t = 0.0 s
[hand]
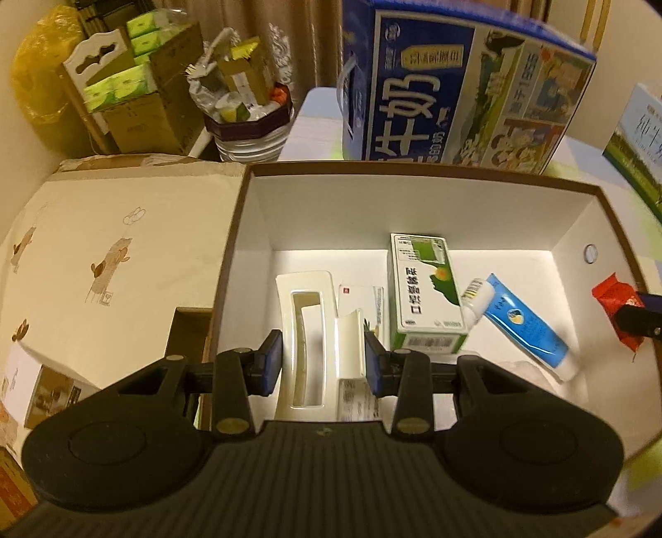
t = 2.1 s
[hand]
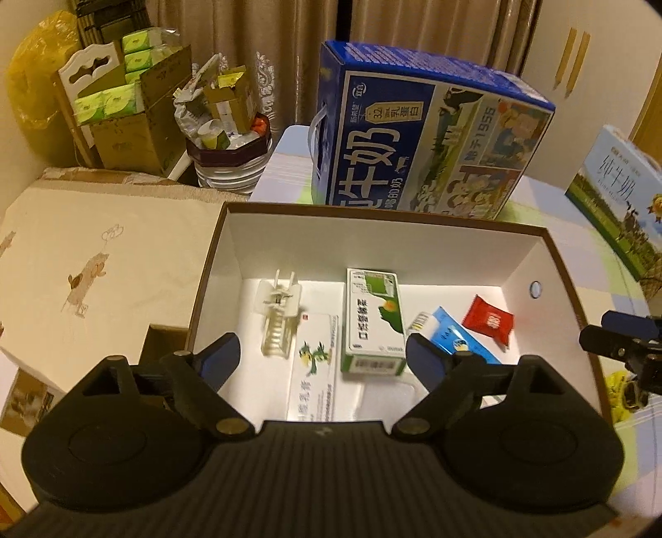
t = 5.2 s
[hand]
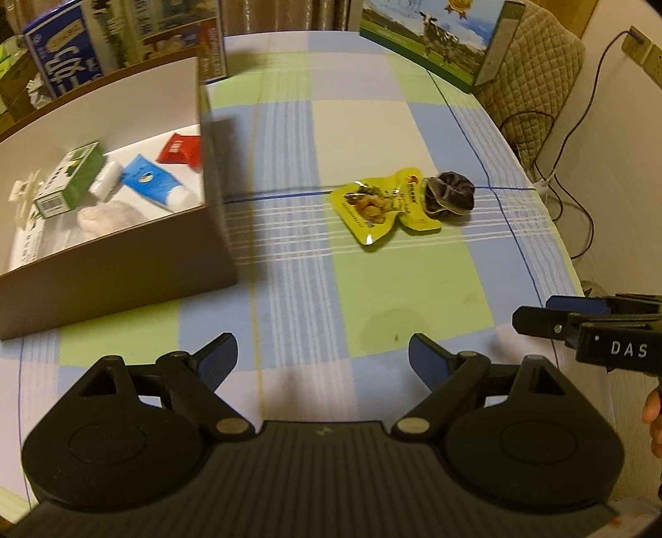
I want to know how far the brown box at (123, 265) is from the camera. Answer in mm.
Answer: 183 mm.
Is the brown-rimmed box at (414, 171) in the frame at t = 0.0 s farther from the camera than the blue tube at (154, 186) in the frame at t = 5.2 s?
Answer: Nope.
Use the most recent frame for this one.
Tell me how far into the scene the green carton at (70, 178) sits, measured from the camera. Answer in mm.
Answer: 248 mm.
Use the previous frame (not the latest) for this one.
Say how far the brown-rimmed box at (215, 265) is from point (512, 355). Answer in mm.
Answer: 339 mm.
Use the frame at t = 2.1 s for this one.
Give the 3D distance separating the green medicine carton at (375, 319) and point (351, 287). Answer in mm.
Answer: 46 mm.
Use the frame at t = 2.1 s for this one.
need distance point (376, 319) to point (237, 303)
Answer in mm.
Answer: 151 mm.
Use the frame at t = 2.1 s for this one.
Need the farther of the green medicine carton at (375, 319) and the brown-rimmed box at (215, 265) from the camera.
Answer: The green medicine carton.
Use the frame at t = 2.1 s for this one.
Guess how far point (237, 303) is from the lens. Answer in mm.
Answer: 326 mm.
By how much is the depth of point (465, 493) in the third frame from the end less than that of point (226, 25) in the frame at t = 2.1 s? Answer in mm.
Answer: 1052 mm.
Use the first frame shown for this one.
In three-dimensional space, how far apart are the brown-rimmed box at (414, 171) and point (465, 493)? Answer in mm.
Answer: 219 mm.
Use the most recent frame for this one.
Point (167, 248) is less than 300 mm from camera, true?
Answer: Yep.
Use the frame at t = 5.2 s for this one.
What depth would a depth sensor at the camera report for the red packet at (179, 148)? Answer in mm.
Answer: 311 mm.
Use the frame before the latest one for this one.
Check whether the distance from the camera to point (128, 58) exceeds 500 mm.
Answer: Yep.
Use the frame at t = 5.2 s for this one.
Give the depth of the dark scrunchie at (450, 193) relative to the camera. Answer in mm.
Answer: 290 mm.
